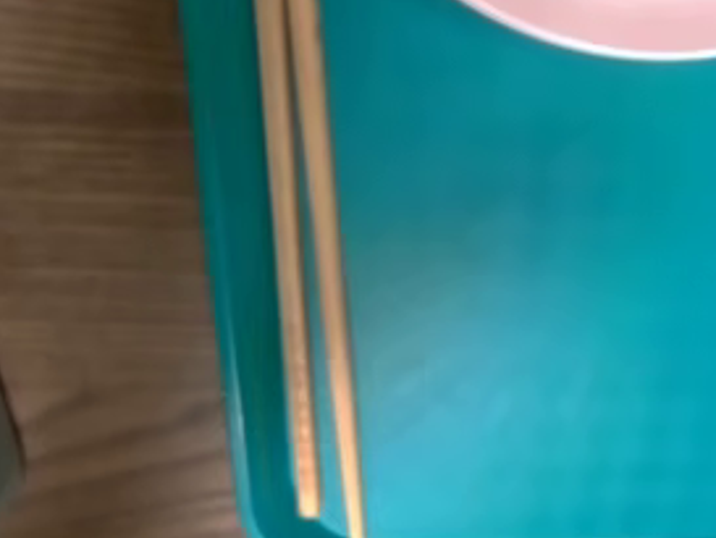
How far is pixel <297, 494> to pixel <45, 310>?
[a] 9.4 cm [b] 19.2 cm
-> a
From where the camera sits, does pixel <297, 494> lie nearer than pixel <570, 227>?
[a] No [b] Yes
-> a
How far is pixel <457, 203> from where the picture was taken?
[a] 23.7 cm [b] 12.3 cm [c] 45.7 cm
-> a
